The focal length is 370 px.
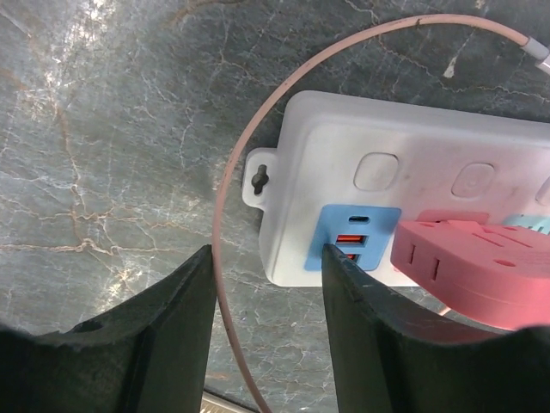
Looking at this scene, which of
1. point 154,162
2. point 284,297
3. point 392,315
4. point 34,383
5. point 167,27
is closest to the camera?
point 34,383

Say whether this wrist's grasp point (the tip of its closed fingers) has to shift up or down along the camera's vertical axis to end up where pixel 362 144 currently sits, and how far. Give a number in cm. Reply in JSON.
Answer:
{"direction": "up", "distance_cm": 4.0}

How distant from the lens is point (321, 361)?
9.90 inches

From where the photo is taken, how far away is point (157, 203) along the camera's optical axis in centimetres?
16.0

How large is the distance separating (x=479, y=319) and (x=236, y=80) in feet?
0.368

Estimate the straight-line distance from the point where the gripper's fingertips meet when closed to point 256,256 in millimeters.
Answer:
39

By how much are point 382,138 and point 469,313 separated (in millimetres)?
61

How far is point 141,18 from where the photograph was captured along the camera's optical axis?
0.120 meters

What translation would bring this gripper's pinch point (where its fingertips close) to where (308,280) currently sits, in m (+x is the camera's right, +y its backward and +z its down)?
(0.017, -0.011, 0.013)

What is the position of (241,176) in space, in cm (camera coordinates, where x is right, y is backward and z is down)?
(-1.4, -15.9, -1.3)

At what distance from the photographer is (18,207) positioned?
0.151 metres

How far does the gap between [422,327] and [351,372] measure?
0.030 metres

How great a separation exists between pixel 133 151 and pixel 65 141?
2.4cm

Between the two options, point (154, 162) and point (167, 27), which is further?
point (154, 162)

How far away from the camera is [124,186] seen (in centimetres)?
15.3

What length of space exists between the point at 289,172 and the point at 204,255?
4.2 centimetres

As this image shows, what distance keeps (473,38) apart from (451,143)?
4.5cm

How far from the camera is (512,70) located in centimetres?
15.2

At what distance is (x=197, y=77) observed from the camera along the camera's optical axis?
0.438ft

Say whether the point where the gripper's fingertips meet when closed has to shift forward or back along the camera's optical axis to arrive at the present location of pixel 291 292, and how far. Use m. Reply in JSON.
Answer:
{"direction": "forward", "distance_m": 0.058}

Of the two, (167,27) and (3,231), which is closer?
(167,27)

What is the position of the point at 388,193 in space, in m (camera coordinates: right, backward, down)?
(0.043, -0.141, -0.005)

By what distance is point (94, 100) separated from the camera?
0.433 ft

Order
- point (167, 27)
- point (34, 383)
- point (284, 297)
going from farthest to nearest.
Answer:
point (284, 297) → point (167, 27) → point (34, 383)

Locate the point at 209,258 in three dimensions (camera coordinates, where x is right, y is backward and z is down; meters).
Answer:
(-0.023, -0.129, 0.018)

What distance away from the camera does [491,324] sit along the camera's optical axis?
4.21 inches
